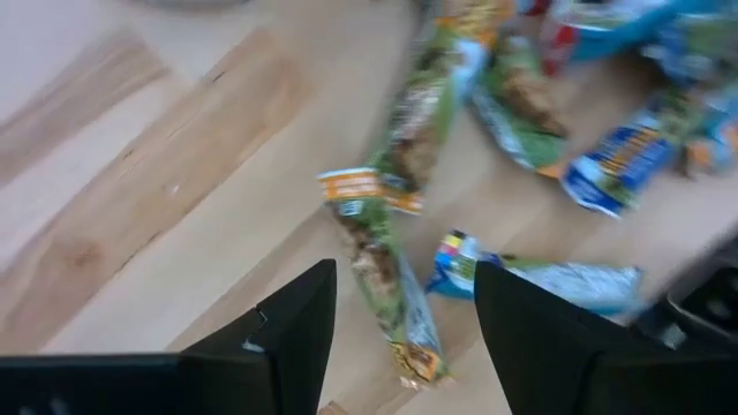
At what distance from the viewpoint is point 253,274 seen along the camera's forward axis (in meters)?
0.202

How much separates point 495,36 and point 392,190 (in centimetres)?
8.5

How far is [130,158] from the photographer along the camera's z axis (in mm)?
184

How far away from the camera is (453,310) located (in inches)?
8.69

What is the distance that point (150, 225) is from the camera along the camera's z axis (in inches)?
7.50

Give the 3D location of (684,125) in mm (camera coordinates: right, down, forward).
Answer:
(161, -44, 191)

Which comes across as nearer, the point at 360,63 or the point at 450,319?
the point at 360,63

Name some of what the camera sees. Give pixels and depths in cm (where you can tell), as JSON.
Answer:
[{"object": "greenish-gold bar", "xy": [386, 287], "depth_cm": 18.7}, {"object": "blue bar", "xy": [542, 277]}]

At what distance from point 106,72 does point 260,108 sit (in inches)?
2.85

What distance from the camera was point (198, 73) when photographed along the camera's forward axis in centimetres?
18.1

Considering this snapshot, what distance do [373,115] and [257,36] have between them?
68 mm

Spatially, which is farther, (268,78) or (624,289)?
(624,289)

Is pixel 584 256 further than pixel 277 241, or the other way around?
pixel 584 256

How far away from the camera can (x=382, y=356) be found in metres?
0.221

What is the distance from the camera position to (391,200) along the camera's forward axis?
19.2 centimetres

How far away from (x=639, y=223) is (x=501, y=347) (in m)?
0.193

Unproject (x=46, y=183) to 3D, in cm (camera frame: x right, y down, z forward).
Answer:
(-15.9, -1.3, 18.1)

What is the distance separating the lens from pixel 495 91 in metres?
0.187
